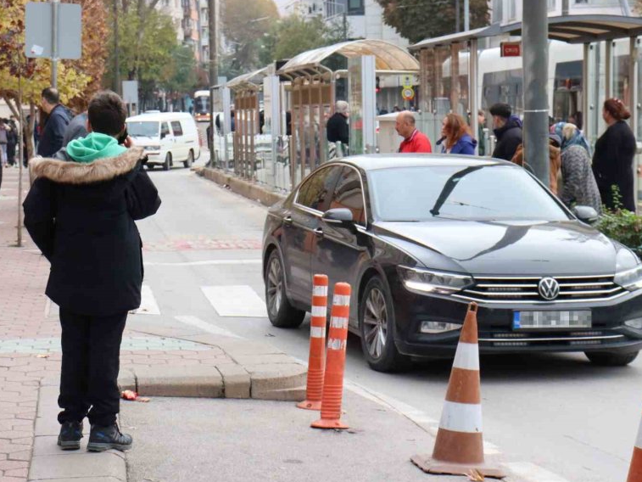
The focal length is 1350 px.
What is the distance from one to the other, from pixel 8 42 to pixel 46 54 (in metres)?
6.00

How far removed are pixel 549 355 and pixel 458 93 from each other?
9559 mm

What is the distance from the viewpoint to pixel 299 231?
11.3m

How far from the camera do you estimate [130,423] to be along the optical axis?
23.4 ft

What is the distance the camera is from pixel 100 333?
6.15 metres

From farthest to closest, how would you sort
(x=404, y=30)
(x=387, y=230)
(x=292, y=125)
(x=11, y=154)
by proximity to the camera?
(x=404, y=30) → (x=11, y=154) → (x=292, y=125) → (x=387, y=230)

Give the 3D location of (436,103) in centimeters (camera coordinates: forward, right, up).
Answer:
(2018, 172, 205)

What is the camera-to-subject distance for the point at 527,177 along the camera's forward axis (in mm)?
10695

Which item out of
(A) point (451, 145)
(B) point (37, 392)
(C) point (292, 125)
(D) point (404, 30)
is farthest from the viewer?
(D) point (404, 30)

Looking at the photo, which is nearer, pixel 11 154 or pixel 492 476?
pixel 492 476

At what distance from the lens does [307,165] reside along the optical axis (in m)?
25.5

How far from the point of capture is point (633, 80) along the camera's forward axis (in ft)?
58.5

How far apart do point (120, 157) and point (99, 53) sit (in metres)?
33.7

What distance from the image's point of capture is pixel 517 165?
35.4 ft

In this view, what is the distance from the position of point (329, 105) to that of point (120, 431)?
17.1 metres

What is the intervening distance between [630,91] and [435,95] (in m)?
3.15

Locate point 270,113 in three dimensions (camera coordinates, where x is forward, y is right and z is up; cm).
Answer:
(3000, -111, 283)

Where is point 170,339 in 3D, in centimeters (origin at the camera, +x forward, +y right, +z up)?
(982, -109, -71)

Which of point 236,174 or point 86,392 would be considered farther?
point 236,174

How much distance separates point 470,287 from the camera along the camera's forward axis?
8867 mm

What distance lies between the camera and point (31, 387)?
7.77m

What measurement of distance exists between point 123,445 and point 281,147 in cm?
2302

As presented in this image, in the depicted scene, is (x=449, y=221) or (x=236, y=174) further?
(x=236, y=174)
